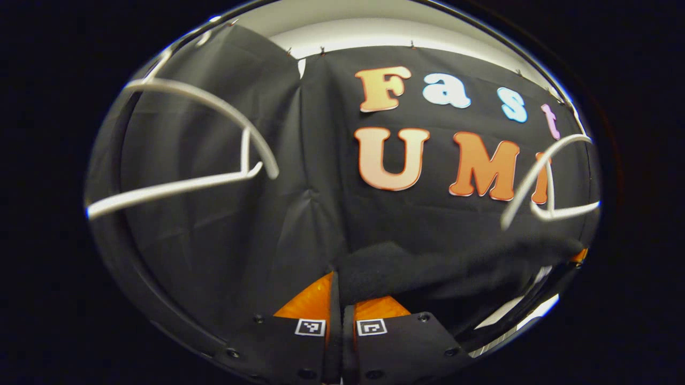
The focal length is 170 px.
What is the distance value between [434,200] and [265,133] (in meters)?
0.887

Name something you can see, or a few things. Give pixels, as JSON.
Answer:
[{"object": "garment", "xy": [428, 267]}, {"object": "glossy black round tube", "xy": [389, 269]}, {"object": "white plastic hanger", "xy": [551, 192]}]

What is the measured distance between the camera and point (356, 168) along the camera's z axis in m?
0.878

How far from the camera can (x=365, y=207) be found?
0.881m

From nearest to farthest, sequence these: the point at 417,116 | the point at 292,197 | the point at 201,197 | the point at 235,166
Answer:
the point at 201,197
the point at 235,166
the point at 417,116
the point at 292,197

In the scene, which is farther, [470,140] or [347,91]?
[347,91]

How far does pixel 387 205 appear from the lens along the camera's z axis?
2.724 ft

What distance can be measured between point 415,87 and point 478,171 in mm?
589

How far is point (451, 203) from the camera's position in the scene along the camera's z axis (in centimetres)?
70.7

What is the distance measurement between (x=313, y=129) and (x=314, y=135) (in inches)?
1.62

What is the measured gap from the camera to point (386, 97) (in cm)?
75.0

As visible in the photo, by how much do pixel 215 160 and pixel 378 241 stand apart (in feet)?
2.888

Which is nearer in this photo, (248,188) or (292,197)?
(248,188)

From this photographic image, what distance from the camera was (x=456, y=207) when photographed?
700 mm

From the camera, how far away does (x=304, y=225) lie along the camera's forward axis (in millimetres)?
899

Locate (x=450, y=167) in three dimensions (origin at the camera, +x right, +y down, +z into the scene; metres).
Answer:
(0.513, -0.149, 0.683)

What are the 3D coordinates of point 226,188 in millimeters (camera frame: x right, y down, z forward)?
(-453, -28, 561)

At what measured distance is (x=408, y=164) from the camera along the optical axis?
76.6cm
